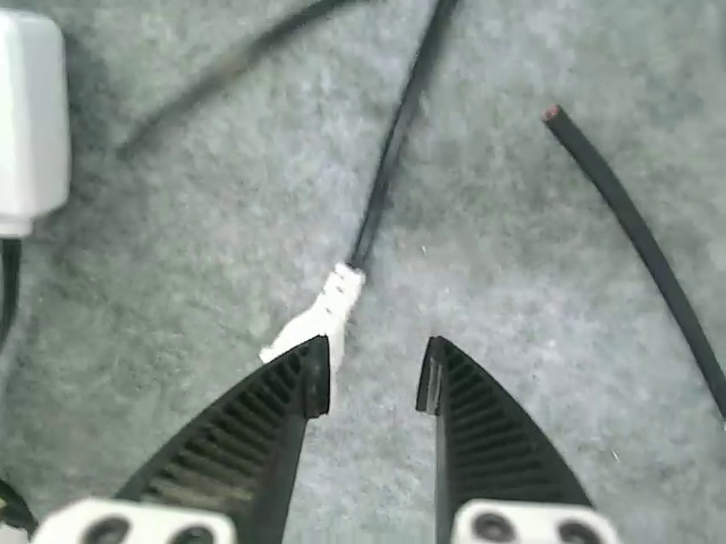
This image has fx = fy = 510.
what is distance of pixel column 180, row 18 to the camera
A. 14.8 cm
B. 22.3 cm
A. 14.8 cm
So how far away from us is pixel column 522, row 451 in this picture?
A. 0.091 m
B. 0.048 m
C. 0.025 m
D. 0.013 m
A. 0.091 m
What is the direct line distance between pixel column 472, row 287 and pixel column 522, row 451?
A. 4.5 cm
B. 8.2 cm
B. 8.2 cm
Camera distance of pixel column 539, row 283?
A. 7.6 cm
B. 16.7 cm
B. 16.7 cm
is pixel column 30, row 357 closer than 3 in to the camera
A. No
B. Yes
A. No
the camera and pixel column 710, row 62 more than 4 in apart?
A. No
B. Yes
B. Yes
